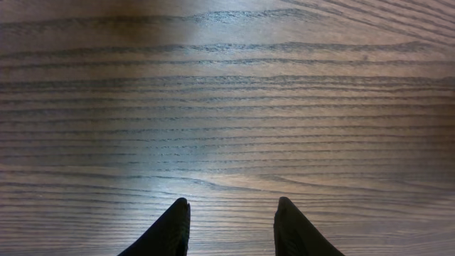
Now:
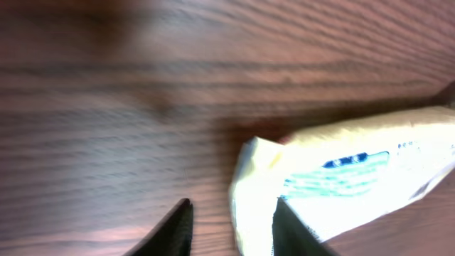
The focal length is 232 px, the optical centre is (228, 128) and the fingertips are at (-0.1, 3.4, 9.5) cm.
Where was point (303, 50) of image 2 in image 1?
[378, 34]
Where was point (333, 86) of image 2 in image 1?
[403, 64]
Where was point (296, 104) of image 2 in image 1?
[371, 79]
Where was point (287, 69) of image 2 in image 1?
[365, 49]
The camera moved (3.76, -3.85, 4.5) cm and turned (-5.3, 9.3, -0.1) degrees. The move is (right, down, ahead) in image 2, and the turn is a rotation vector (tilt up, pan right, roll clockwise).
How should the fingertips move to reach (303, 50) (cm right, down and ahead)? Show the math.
Same point in image 1: (378, 34)
Lens distortion: small
Corrected for the turn = (378, 34) rotated by (5.3, -9.3, 0.1) degrees = (334, 18)
Disparity in y = 18 − 50 = -32 px
Pixels from centre = 18 − 128 = -110 px
Depth = (focal length × move down − pixels from centre × move ahead) ÷ disparity = (232 × (-3.85) − (-110) × 4.5) ÷ (-32) = (-893.2 − (-495)) ÷ (-32) = -398.2 ÷ (-32) = 12.4 cm
Right of the camera = (x − centre x) × depth ÷ focal length = (303 − 228) × 12.4 ÷ 232 = 4.0 cm
Down from the camera = (y − centre y) × depth ÷ focal length = (50 − 128) × 12.4 ÷ 232 = -4.2 cm
From the fingertips = (right, down, depth) − fingertips = (4.0, -4.2, 12.4) − (-0.1, 3.4, 9.5) = (4.1, -7.6, 2.9) cm
Between the fingers? no
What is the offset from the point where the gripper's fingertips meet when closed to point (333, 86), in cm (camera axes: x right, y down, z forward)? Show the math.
Same point in image 1: (403, 64)
Lens distortion: small
Corrected for the turn = (403, 64) rotated by (5.3, -9.3, 0.1) degrees = (354, 48)
Disparity in y = 48 − 86 = -38 px
Pixels from centre = 48 − 128 = -80 px
Depth = (focal length × move down − pixels from centre × move ahead) ÷ disparity = (232 × (-3.85) − (-80) × 4.5) ÷ (-38) = (-893.2 − (-360)) ÷ (-38) = -533.2 ÷ (-38) = 14.0 cm
Right of the camera = (x − centre x) × depth ÷ focal length = (333 − 228) × 14.0 ÷ 232 = 6.3 cm
Down from the camera = (y − centre y) × depth ÷ focal length = (86 − 128) × 14.0 ÷ 232 = -2.5 cm
From the fingertips = (right, down, depth) − fingertips = (6.3, -2.5, 14.0) − (-0.1, 3.4, 9.5) = (6.4, -5.9, 4.5) cm
Between the fingers? no
